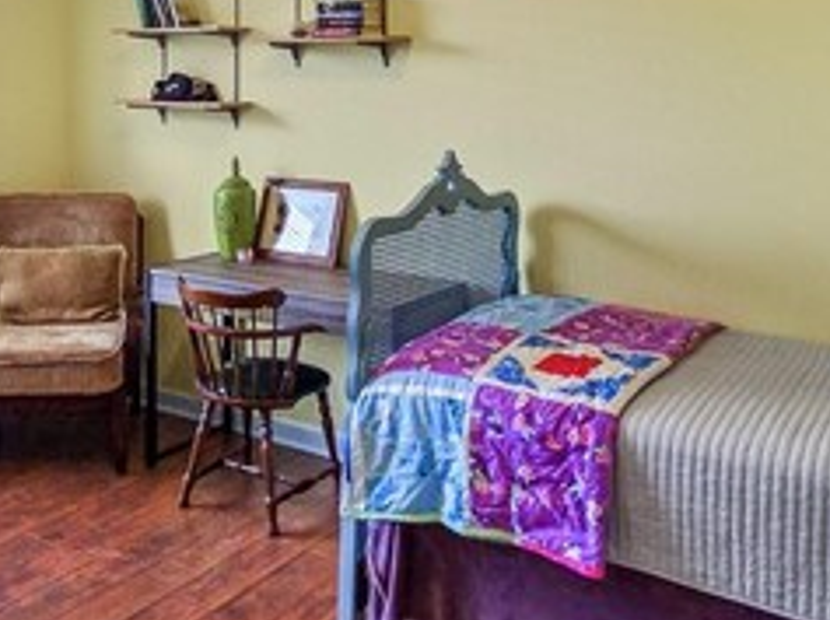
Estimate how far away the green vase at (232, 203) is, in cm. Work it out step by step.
Opposite edges: (235, 156), (235, 261)
True size ≈ 38.0 cm
Size in the image = 261 − 156 = 105 px
Focal length ≈ 1000 px
Distance from the camera = focal length × true size ÷ size in the image = 1000 × 38.0 ÷ 105 = 361.9 cm
